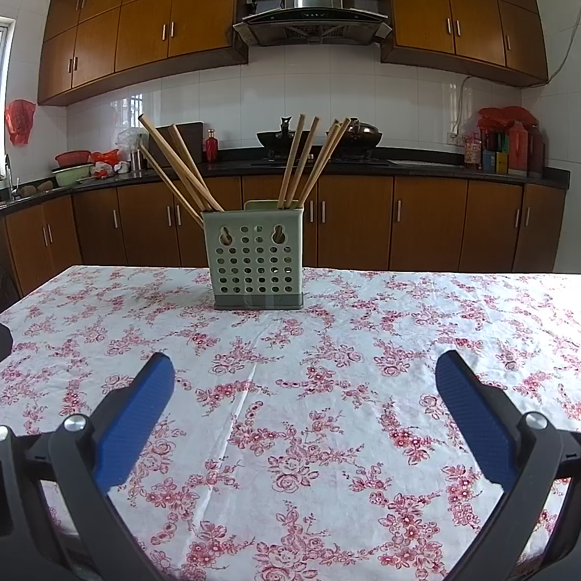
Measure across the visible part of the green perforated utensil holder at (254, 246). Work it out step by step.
True size ≈ 12.5 cm
Edges: (207, 254), (302, 254)
Apparent size = 302 - 207 = 95 px
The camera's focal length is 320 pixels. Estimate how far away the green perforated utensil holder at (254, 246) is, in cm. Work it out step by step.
Distance = focal length · true size / apparent size = 320 · 12.5 / 95 = 42.1 cm
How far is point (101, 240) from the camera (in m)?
1.620
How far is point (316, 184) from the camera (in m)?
1.487
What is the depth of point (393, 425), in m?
0.239
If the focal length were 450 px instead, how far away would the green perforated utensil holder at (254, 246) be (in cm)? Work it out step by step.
Distance = focal length · true size / apparent size = 450 · 12.5 / 95 = 59.2 cm
